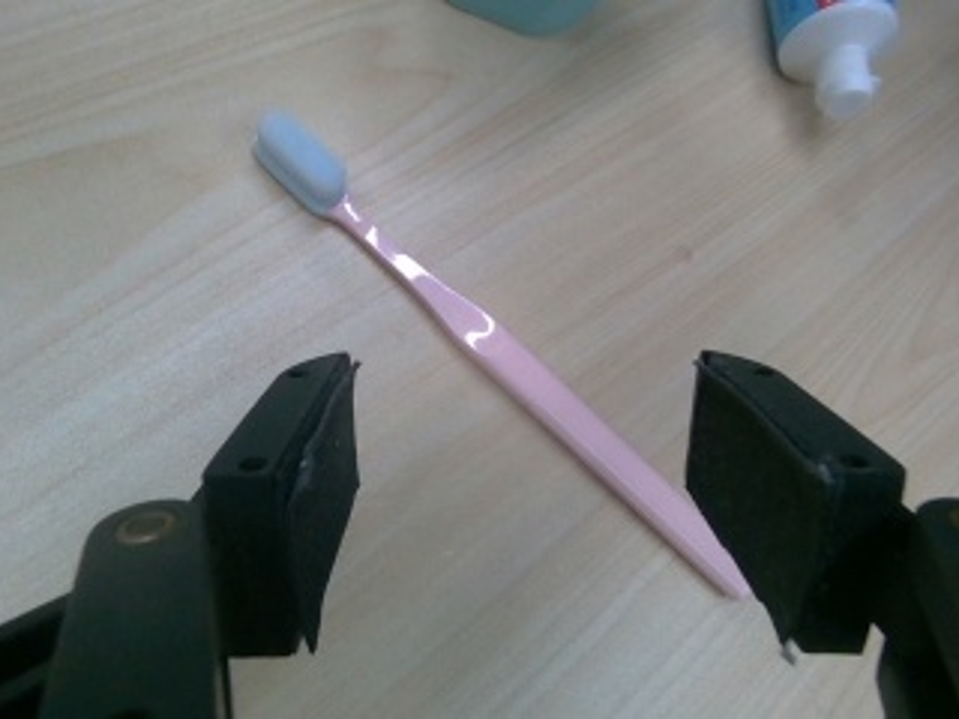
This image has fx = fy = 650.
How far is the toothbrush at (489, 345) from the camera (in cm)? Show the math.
True span: about 19.0 cm
Edge pixels: (259, 123), (751, 598)
Span in pixels = sqrt((751 - 259)^2 + (598 - 123)^2) = 684 px
Distance = focal length * true span / span in pixels = 650 * 19.0 / 684 = 18.1 cm
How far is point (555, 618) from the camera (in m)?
0.17
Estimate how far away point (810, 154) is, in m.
0.24
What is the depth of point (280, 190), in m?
0.18
